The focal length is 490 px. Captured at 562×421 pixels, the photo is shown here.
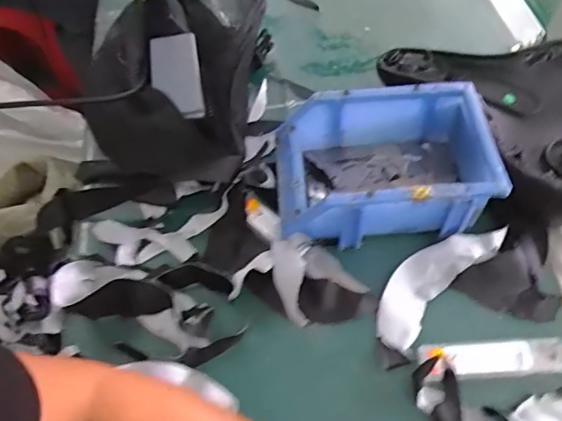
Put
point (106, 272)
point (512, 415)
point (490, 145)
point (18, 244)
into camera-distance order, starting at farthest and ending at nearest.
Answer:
point (18, 244) > point (106, 272) > point (490, 145) > point (512, 415)

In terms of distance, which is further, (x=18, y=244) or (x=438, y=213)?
(x=18, y=244)

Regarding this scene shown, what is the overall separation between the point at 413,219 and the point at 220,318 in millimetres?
182

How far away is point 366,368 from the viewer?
0.382 meters

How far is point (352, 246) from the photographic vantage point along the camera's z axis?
16.94 inches

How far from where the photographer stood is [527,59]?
466 millimetres

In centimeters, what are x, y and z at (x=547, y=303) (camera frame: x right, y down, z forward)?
(21.8, 7.6, 39.7)

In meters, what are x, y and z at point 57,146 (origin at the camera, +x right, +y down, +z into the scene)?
(-0.431, -0.123, 0.954)

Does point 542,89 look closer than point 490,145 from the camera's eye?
No

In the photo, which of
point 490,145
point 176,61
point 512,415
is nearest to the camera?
point 512,415

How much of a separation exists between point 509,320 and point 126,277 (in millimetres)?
314

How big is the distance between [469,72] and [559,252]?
0.189 m

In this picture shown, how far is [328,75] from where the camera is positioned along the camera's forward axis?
567 millimetres

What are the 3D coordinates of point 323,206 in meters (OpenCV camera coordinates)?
(0.033, -0.003, 0.375)

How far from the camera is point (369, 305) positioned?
403 millimetres

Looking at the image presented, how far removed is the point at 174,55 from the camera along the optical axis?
1.845 feet

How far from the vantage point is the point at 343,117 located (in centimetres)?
45.0

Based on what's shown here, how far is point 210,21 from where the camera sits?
22.88 inches

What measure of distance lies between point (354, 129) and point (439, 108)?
0.080 m

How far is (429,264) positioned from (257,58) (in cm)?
30.2

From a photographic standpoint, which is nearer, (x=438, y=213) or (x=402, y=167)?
(x=438, y=213)

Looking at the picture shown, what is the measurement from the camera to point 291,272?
41.5cm

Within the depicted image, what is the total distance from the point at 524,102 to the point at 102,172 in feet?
1.345
